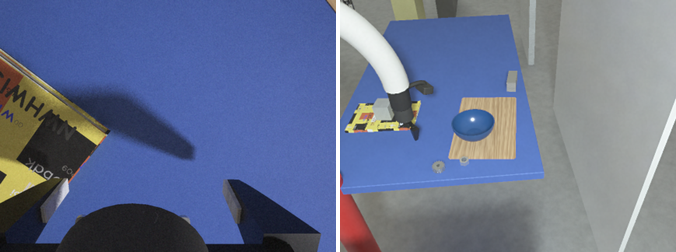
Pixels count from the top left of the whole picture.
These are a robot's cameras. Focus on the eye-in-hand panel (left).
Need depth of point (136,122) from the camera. 15.7 centimetres
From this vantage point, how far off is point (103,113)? 15.5 centimetres
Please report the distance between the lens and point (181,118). 15.5 centimetres
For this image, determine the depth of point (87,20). 13.9 centimetres
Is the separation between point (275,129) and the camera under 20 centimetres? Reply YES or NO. YES
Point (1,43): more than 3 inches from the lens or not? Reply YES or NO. YES
